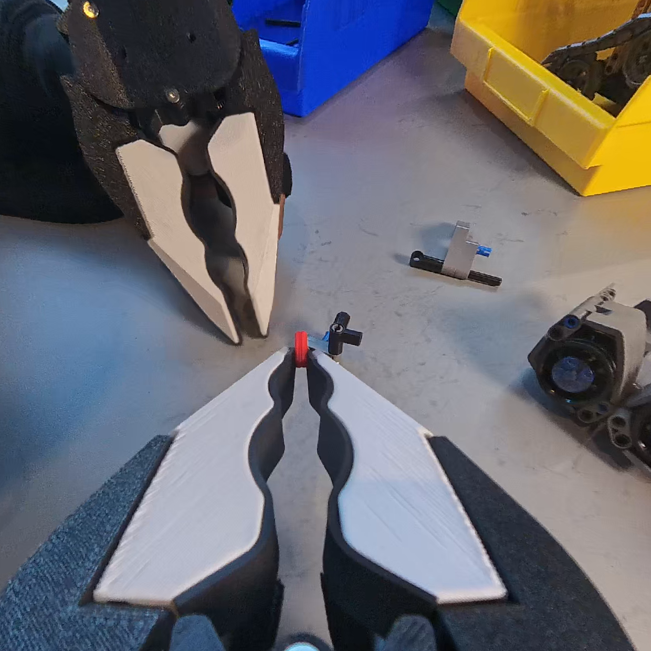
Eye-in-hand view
The spot at pixel (98, 601) and the spot at pixel (196, 356): which of them is farther from the lens?

The spot at pixel (196, 356)

Could you estimate how far the spot at pixel (554, 142) is from the camera?

0.325 m

Quick one: depth of the spot at pixel (3, 139)?

0.295 m

